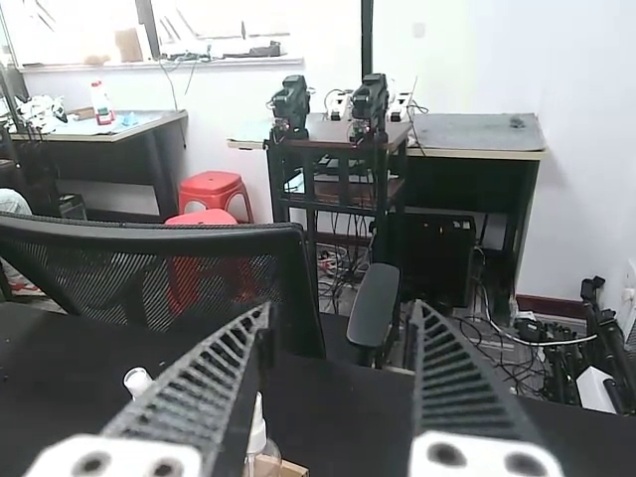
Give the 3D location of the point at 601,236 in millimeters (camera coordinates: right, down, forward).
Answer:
(1018, 11, 1581)

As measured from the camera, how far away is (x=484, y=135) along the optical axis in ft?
4.608

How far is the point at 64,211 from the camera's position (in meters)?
2.211

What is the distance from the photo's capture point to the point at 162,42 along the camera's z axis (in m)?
2.126

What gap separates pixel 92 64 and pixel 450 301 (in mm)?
2052

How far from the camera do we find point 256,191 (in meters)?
2.207

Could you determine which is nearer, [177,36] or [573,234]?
[573,234]

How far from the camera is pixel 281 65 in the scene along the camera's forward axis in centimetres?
187.9

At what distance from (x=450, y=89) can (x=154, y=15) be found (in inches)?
54.69

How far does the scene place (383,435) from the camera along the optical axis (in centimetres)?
45.0

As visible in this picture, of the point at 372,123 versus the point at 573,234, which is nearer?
the point at 372,123

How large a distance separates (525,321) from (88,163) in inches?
85.49

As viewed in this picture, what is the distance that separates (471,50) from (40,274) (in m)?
1.488

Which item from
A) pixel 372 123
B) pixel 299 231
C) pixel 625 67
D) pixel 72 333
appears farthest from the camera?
pixel 625 67

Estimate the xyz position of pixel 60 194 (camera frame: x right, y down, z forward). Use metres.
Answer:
(-1.358, -0.209, 2.436)

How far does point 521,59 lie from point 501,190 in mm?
440

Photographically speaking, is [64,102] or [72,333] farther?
[64,102]

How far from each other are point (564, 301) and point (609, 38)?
92.0cm

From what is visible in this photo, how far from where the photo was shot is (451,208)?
5.522ft

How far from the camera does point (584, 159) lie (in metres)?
1.520

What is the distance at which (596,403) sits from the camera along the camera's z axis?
101.4cm

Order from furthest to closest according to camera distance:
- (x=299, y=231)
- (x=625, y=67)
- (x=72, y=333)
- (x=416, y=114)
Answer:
1. (x=416, y=114)
2. (x=625, y=67)
3. (x=72, y=333)
4. (x=299, y=231)

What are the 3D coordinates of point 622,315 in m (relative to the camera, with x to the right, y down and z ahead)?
(0.900, 0.239, 1.301)
